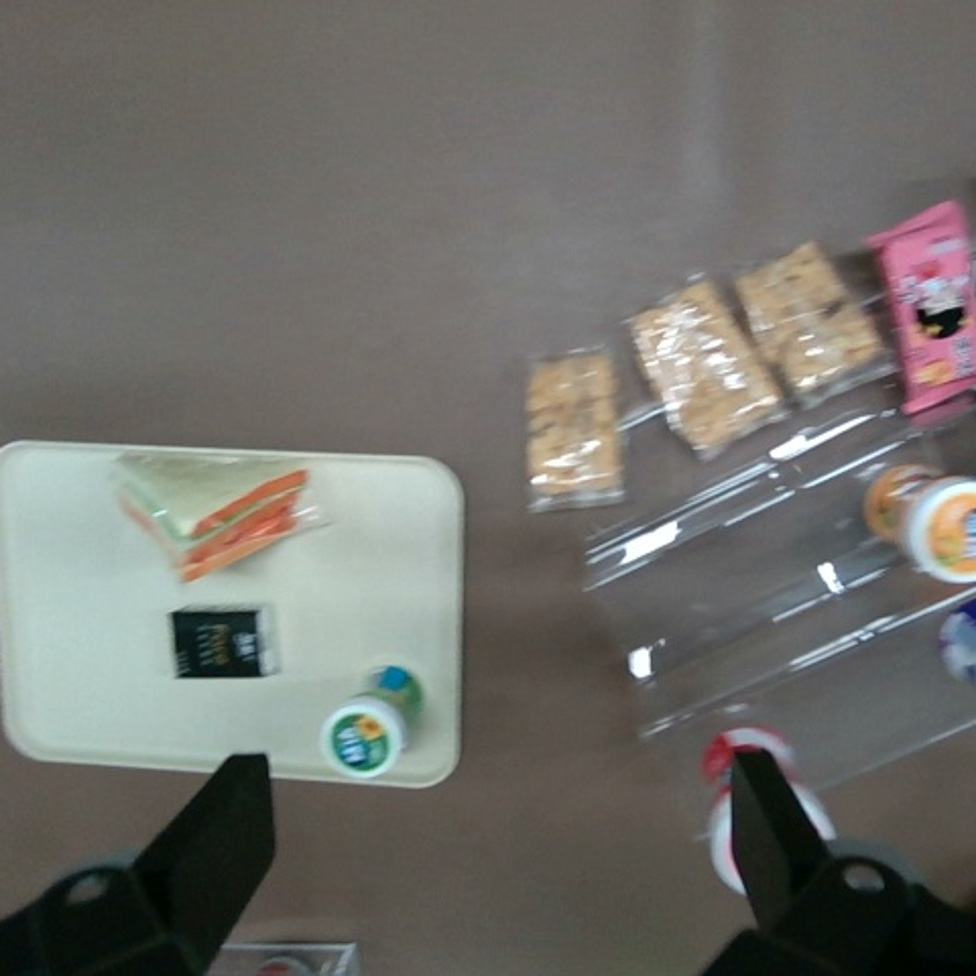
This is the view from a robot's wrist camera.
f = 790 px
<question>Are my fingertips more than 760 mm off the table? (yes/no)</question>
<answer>no</answer>
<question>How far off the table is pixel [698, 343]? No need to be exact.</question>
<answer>35 mm</answer>
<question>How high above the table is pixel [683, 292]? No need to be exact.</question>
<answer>25 mm</answer>
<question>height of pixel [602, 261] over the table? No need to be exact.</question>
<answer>0 mm</answer>
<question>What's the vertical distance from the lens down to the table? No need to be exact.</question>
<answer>582 mm</answer>
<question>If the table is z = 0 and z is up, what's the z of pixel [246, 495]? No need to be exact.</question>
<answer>60 mm</answer>
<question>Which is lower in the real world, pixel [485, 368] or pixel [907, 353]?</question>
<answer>pixel [485, 368]</answer>
